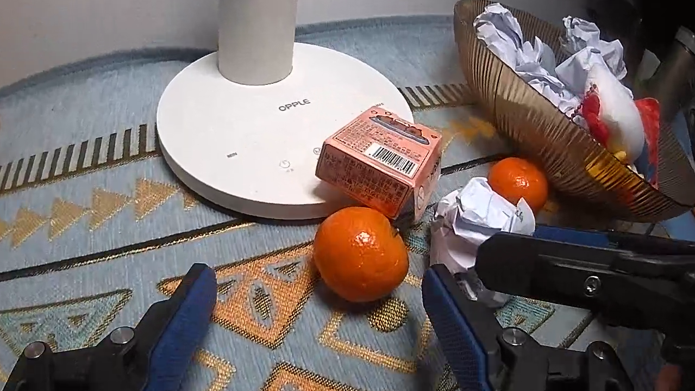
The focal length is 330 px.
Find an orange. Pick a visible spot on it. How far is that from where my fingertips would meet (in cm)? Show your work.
Where the fingertips would meet: pixel (316, 266), depth: about 13.1 cm
Orange: pixel (362, 257), depth: about 11.6 cm
Forward = object depth - fingertip depth = 11.6 - 13.1 = -1.5 cm
Right of the fingertips: about 1.6 cm
Down from the fingertips: about -0.7 cm
Straight-line distance = sqrt(forward^2 + right^2 + down^2) = sqrt((-1.5)^2 + 1.6^2 + (-0.7)^2) = 2.3 cm
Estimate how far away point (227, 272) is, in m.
0.14
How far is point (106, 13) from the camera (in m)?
0.19
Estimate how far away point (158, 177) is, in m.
0.17
